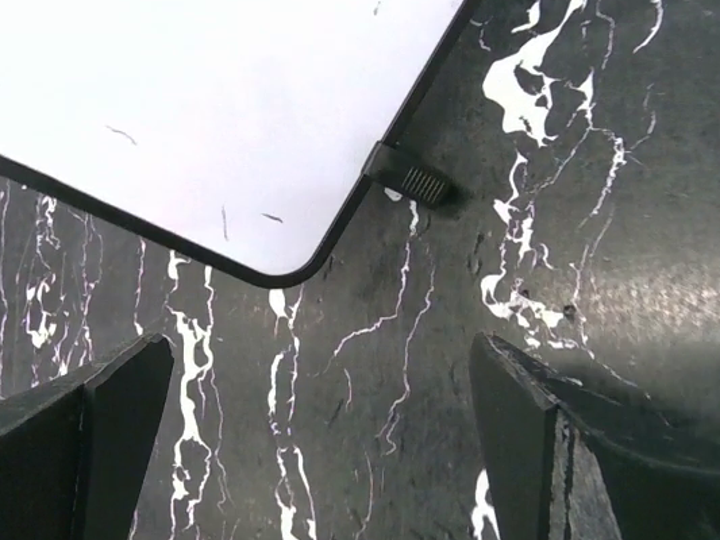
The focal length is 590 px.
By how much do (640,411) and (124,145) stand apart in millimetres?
186

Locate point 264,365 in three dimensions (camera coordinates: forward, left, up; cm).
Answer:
(26.1, 4.3, -4.3)

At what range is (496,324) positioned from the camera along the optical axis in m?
0.212

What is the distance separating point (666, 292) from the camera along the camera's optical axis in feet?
0.612

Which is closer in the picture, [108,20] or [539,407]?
[539,407]

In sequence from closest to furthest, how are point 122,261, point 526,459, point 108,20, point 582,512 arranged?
point 582,512 → point 526,459 → point 108,20 → point 122,261

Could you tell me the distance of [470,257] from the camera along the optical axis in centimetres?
22.1

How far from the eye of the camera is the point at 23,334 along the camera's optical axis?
358 mm

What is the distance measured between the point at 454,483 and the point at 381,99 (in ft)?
0.463

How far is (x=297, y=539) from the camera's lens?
24.1 cm

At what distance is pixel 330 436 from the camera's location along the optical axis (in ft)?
0.789

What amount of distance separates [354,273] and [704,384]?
0.427 ft

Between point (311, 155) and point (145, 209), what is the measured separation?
6.1cm

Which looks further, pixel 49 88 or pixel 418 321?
pixel 418 321

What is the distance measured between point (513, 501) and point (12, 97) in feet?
0.581

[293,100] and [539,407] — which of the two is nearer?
[539,407]

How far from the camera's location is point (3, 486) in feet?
0.242

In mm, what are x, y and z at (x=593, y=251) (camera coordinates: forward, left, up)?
(199, -79, 6)

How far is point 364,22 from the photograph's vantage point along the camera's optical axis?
0.197 metres

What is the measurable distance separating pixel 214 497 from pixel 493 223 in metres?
0.176

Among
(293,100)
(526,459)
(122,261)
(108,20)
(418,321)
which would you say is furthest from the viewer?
(122,261)

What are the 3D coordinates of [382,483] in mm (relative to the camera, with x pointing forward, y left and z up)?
(226, -9, -83)

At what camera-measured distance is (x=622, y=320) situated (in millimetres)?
192
